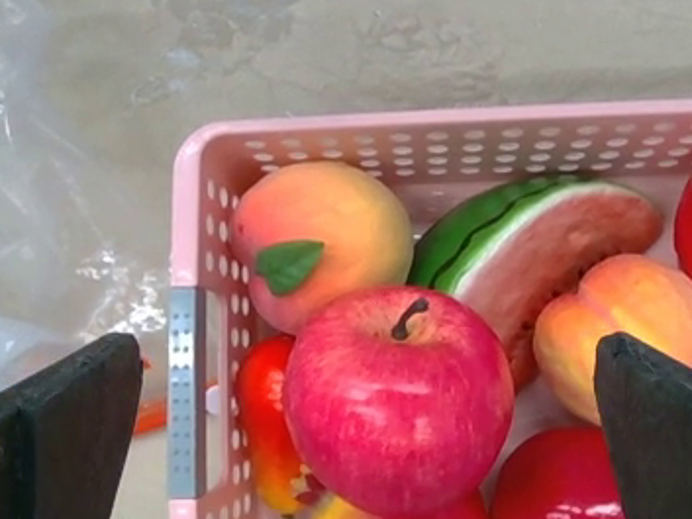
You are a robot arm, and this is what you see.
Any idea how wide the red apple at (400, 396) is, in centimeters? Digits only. 7.5
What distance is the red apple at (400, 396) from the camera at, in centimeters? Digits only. 24.1
